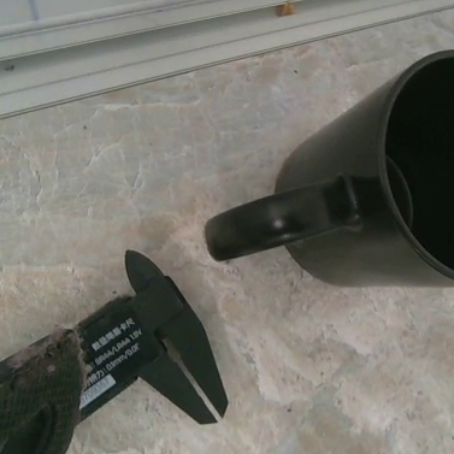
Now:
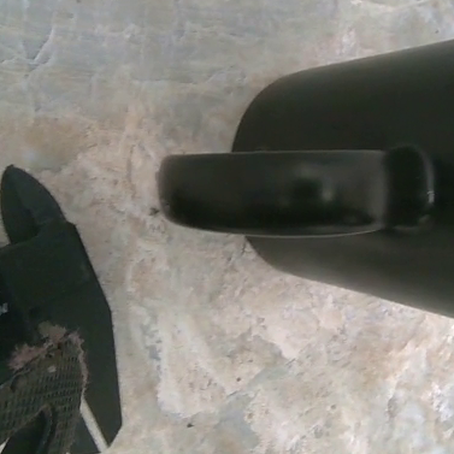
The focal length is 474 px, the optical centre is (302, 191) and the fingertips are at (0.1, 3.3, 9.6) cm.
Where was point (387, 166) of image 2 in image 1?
[323, 191]
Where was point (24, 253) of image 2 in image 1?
[144, 298]
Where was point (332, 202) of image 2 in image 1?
[288, 221]
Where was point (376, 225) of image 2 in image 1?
[326, 228]
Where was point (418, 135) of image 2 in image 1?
[344, 165]
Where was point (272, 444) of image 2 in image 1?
[366, 426]
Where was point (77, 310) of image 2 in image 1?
[181, 328]
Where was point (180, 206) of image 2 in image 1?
[212, 249]
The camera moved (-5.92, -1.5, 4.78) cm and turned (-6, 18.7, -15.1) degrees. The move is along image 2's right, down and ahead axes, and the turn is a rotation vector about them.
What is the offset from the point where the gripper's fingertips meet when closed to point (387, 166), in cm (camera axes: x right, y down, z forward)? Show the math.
Match in image 1: (323, 191)
Lens distortion: small
Without the rotation = (323, 191) rotated by (6, -18.7, 15.1) degrees = (172, 125)
Parallax in x = 172 − 387 = -215 px
Pixels from centre = 172 − 302 = -130 px
Depth = (focal length × move right − pixels from centre × move ahead) ÷ parallax = (474 × (-5.92) − (-130) × 4.78) ÷ (-215) = (-2806.08 − (-621.4)) ÷ (-215) = -2184.68 ÷ (-215) = 10.2 cm
Right of the camera = (x − centre x) × depth ÷ focal length = (387 − 302) × 10.2 ÷ 474 = 1.8 cm
Down from the camera = (y − centre y) × depth ÷ focal length = (166 − 191) × 10.2 ÷ 474 = -0.5 cm
From the fingertips = (right, down, depth) − fingertips = (1.8, -0.5, 10.2) − (0.1, 3.3, 9.6) = (1.7, -3.8, 0.6) cm
Between the fingers? no
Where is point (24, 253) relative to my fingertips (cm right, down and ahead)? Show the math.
Match in image 1: (144, 298)
Lens distortion: small
Without the rotation = (144, 298) rotated by (6, -18.7, 15.1) degrees = (-73, 187)
Parallax in x = -73 − 24 = -97 px
Pixels from centre = -73 − 302 = -375 px
Depth = (focal length × move right − pixels from centre × move ahead) ÷ parallax = (474 × (-5.92) − (-375) × 4.78) ÷ (-97) = (-2806.08 − (-1792.5)) ÷ (-97) = -1013.58 ÷ (-97) = 10.4 cm
Right of the camera = (x − centre x) × depth ÷ focal length = (24 − 302) × 10.4 ÷ 474 = -6.1 cm
Down from the camera = (y − centre y) × depth ÷ focal length = (253 − 191) × 10.4 ÷ 474 = 1.4 cm
From the fingertips = (right, down, depth) − fingertips = (-6.1, 1.4, 10.4) − (0.1, 3.3, 9.6) = (-6.2, -1.9, 0.8) cm
Between the fingers? no
